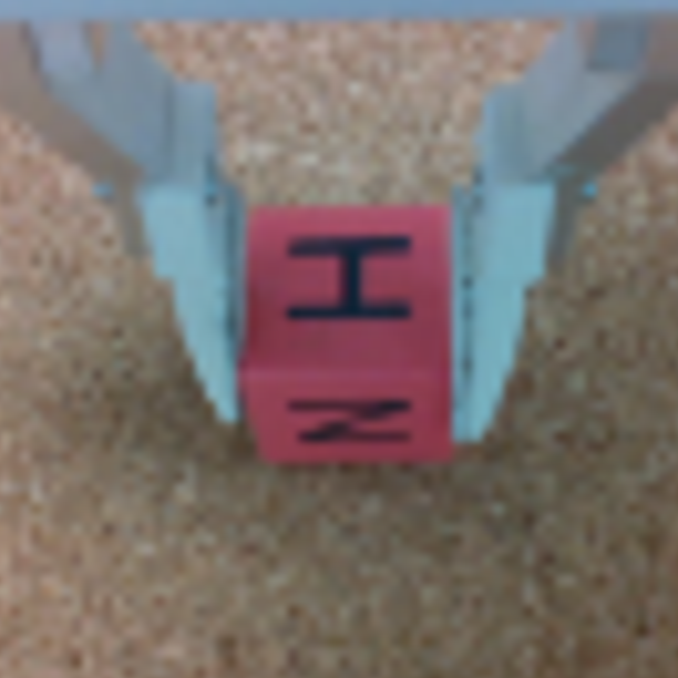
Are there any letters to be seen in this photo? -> Yes, there are dark letters printed on the block.
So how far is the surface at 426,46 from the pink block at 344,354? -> 4.0 inches
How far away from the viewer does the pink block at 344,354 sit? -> 7.2 inches
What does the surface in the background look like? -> A speckled brown, cork-like surface
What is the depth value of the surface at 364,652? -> 7.3 inches
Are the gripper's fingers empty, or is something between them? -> Something is between them: a reddish-pink block.
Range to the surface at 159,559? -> 7.7 inches
